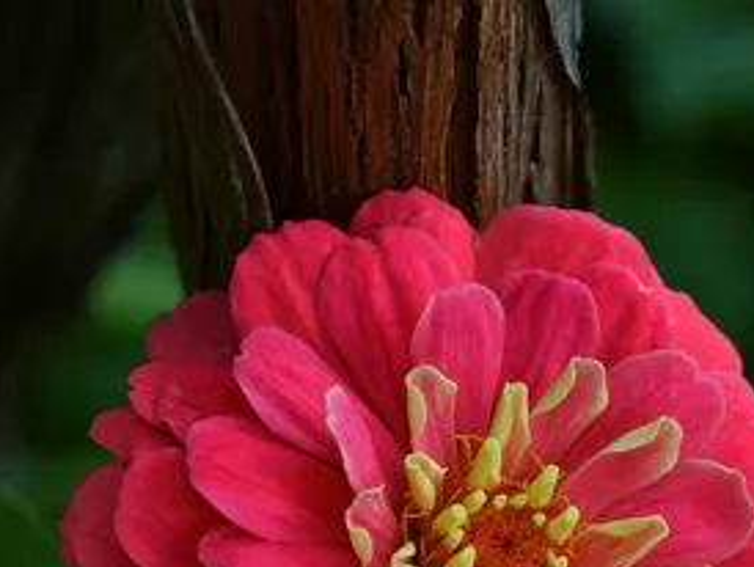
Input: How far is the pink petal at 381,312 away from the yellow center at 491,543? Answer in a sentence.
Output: I get 2.7 cm.
